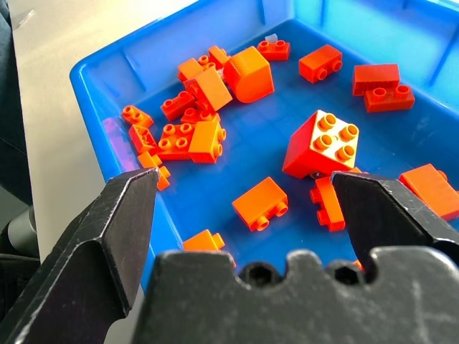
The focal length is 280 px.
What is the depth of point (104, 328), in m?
0.062
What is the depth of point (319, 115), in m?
0.170
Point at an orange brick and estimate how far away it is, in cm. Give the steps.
Position in the image: (265, 201)
Opposite edges: (243, 219), (281, 190)
Size in the image = √((281 − 243)² + (219 − 190)²) = 48 px
Actual size ≈ 3.0 cm
Distance = focal length × actual size ÷ size in the image = 280 × 3.0 ÷ 48 = 17.5 cm
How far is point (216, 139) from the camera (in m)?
0.216
